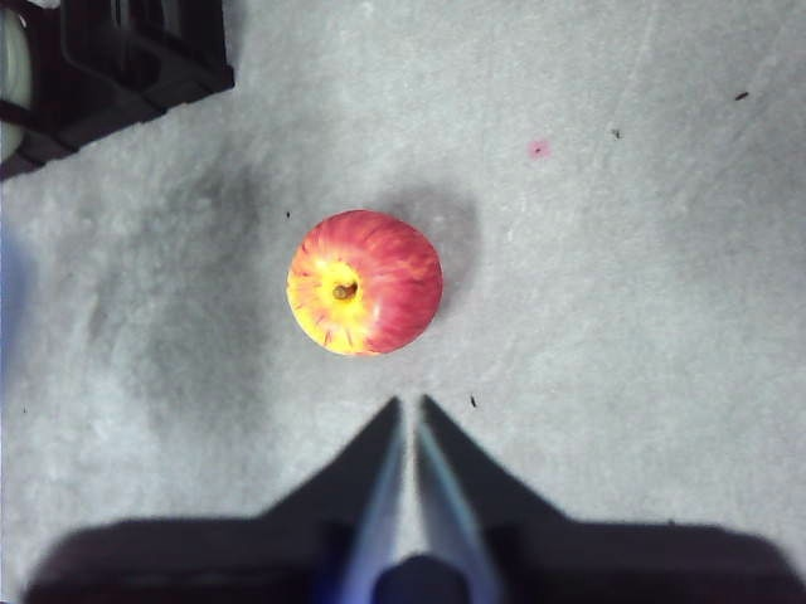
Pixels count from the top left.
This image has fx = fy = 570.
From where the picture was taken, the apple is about 25.7 centimeters away.
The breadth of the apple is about 7.5 centimeters.
